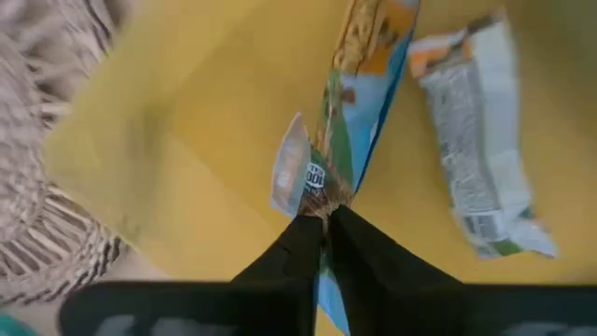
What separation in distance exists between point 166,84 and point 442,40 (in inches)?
5.28

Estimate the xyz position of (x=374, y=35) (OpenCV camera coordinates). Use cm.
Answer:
(2.9, -4.9, 11.3)

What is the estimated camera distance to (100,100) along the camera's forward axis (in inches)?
6.30

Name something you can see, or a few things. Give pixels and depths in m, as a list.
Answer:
- silvery bar (476, 140): 0.135 m
- orange-and-blue granola bar (359, 103): 0.120 m

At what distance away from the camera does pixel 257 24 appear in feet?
0.46

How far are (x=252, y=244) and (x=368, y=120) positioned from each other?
122 mm

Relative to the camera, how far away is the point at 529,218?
6.09 inches

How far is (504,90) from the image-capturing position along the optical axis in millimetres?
127

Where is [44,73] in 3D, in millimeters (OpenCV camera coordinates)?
(-136, -50, 160)

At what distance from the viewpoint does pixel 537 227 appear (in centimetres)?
16.0

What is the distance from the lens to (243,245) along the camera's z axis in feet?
0.67

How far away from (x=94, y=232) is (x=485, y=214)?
0.782ft

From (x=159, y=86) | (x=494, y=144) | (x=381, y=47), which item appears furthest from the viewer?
(x=159, y=86)

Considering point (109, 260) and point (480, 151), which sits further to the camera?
point (109, 260)

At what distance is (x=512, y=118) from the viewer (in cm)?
13.3

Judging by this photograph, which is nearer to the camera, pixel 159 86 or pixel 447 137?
pixel 447 137

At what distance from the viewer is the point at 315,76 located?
14.7 centimetres

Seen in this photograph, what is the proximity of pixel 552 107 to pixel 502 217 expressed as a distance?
0.06 metres
